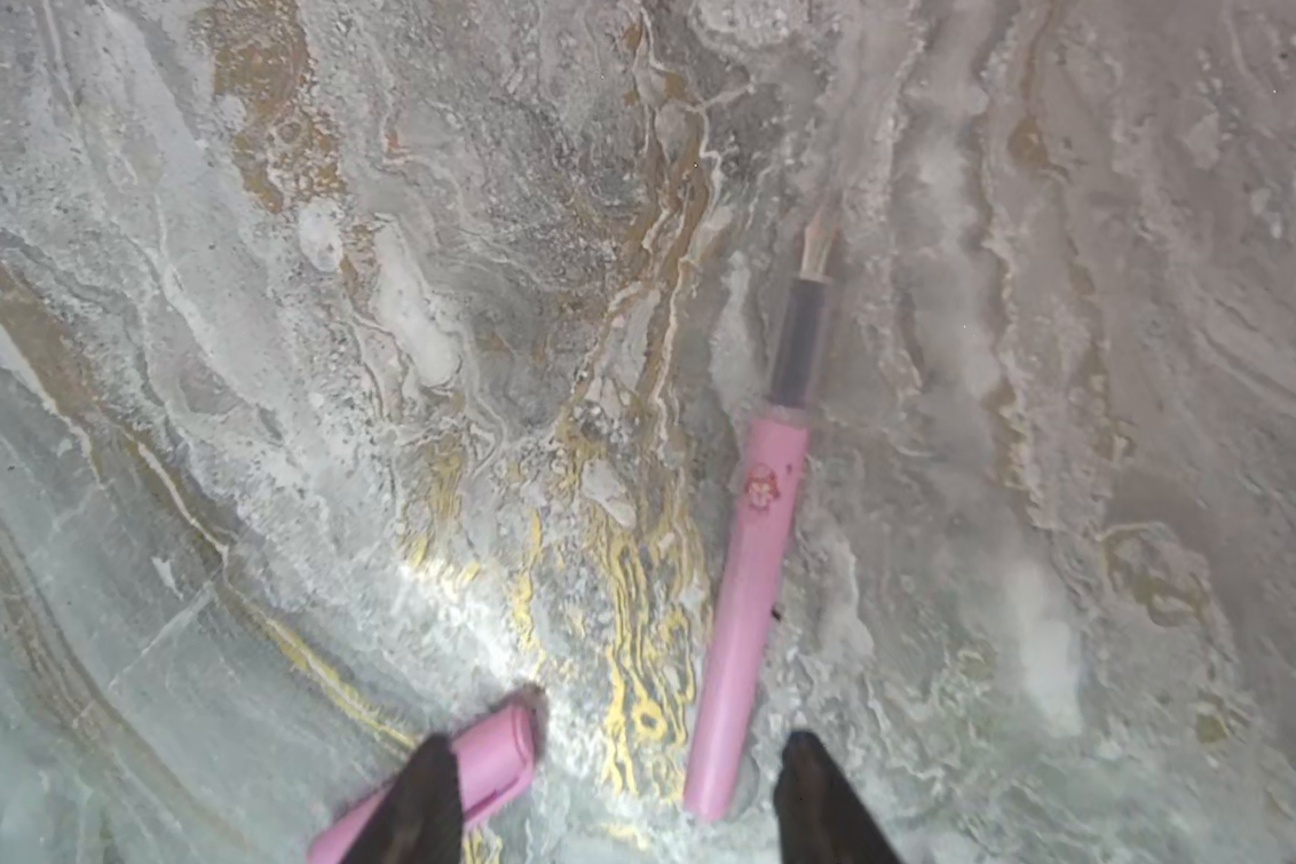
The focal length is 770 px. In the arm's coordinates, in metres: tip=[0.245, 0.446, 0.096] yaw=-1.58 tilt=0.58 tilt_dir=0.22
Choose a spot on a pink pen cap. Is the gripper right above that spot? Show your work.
Pink pen cap: pixel (491, 765)
Where the gripper would land: (666, 622)
Error right in the picture ≈ -0.038 m
Error up in the picture ≈ -0.028 m
Picture right, in the arm's axes = (cos(yaw), sin(yaw)) = (cos(-1.58), sin(-1.58)) = (-0.009, -1.000)
Picture up, in the arm's axes = (-sin(yaw), cos(yaw)) = (1.000, -0.009)
Move = error right × picture right + error up × picture up = -0.038 × (-0.009, -1.000) + (-0.028) × (1.000, -0.009) = (-0.028, 0.038) m
New position = tip + move = (0.245, 0.446) + (-0.028, 0.038) = (0.217, 0.484) m
Distance to move = √((-0.028)² + 0.038²) = 0.047 m
Lined up (within 0.02 m)? 0.047 ≥ 0.02, so no
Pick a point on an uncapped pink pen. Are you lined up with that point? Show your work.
Uncapped pink pen: pixel (750, 599)
Where the gripper would land: (666, 622)
Error right in the picture ≈ 0.018 m
Error up in the picture ≈ 0.007 m
Picture right, in the arm's axes = (cos(yaw), sin(yaw)) = (cos(-1.58), sin(-1.58)) = (-0.009, -1.000)
Picture up, in the arm's axes = (-sin(yaw), cos(yaw)) = (1.000, -0.009)
Move = error right × picture right + error up × picture up = 0.018 × (-0.009, -1.000) + 0.007 × (1.000, -0.009) = (0.007, -0.018) m
New position = tip + move = (0.245, 0.446) + (0.007, -0.018) = (0.252, 0.428) m
Distance to move = √(0.007² + (-0.018)²) = 0.019 m
Lined up (within 0.02 m)? 0.019 < 0.02, so yes
